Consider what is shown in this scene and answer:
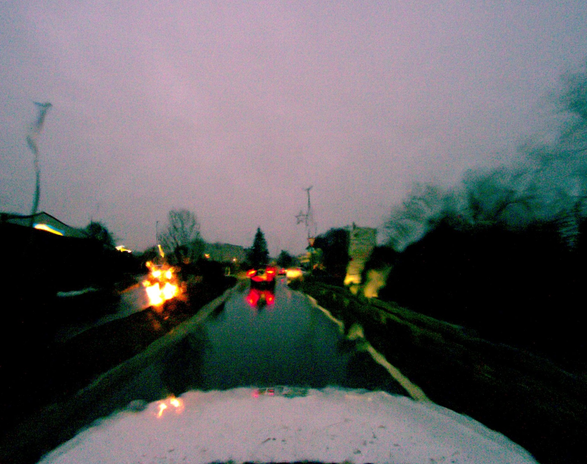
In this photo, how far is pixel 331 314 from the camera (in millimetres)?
9697

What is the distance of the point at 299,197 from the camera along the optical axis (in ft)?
91.3

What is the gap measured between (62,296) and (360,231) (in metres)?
10.8

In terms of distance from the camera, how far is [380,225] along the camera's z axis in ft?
52.5

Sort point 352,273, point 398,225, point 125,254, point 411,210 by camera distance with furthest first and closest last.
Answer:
point 125,254, point 398,225, point 411,210, point 352,273

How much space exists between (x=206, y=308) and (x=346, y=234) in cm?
604

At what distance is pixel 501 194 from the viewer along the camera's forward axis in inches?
334

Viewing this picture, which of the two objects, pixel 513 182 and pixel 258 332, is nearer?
pixel 258 332

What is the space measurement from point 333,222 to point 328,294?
12284 millimetres

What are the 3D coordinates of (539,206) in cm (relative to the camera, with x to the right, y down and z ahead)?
(744, -72, 1043)

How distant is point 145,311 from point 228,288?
1072 centimetres

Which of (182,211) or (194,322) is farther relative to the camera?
(182,211)

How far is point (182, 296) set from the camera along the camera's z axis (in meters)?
11.5

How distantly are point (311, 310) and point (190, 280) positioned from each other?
1749cm

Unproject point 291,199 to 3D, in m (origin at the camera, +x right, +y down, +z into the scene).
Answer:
(-0.31, -2.64, 27.98)

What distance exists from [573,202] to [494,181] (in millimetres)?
2029

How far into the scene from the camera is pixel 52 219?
4281 cm

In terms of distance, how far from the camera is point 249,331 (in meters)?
7.43

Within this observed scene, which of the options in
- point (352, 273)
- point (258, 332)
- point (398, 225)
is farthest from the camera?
point (398, 225)

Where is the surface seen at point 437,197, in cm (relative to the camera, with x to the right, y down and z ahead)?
(595, -138, 1414)

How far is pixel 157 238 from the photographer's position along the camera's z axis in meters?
11.6

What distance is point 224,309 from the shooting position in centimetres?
1917
